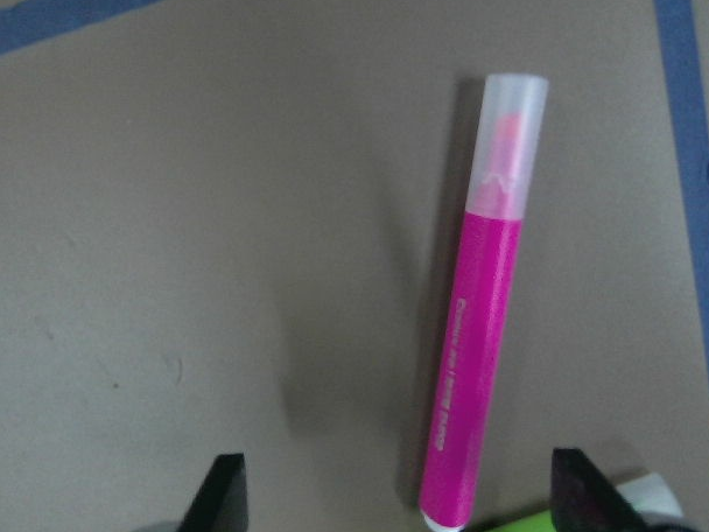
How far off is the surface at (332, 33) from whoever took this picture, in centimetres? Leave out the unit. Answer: 13.8
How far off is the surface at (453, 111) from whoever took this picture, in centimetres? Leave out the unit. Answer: 14.4
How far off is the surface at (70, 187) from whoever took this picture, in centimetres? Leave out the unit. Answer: 14.4
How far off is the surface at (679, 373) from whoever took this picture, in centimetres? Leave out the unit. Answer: 16.6
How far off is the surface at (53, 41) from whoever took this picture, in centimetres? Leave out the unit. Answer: 13.5
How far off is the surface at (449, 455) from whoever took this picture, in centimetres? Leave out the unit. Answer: 15.5
